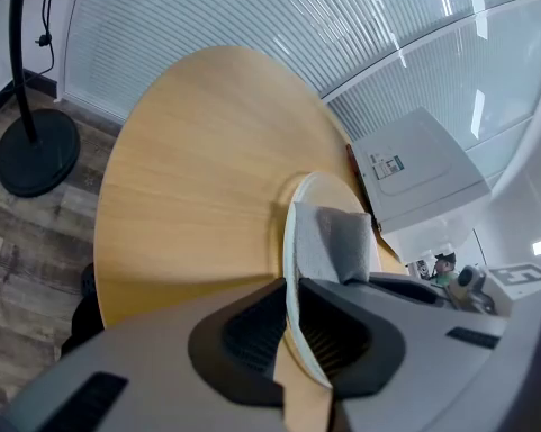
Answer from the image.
- Please report the distance between the lens and the surface at (282, 221).
- That's 0.146 m.
- At what distance from the camera does the surface at (258, 172) appear?
- 0.139 m from the camera.
- Tell me which of the surface at (140, 237) and the surface at (348, 154) sits nearer to the lens.
- The surface at (140, 237), it seems.
- The surface at (433, 271) — depth?
- Close to 1.184 m.
